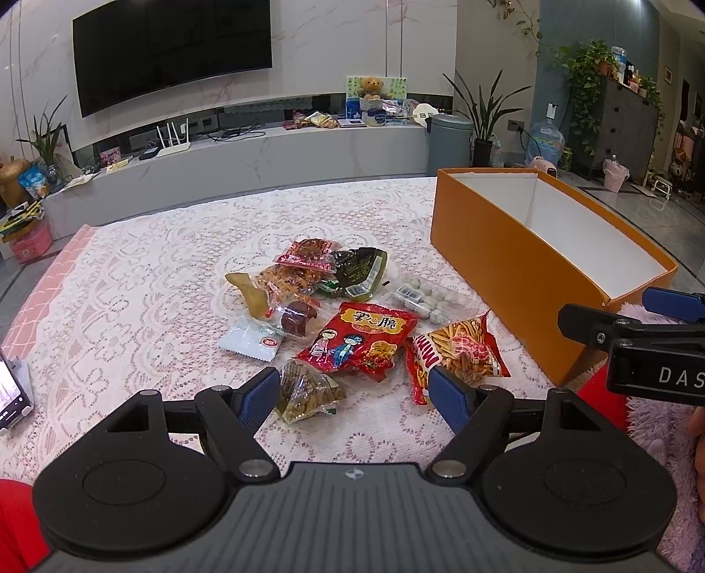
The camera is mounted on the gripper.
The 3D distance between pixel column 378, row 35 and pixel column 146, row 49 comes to 1.36m.
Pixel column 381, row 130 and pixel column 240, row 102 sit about 0.85m from each other.
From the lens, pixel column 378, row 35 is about 1.53m away.
